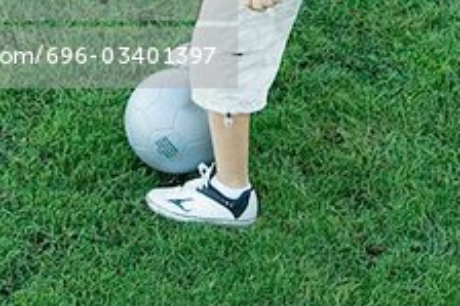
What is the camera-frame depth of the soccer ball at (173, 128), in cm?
456.6
